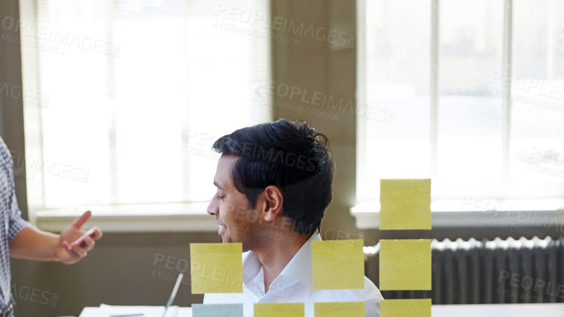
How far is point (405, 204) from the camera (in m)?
1.429
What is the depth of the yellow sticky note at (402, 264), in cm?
142.5
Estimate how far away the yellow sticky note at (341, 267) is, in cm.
139.9
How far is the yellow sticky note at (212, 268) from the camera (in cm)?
143.3
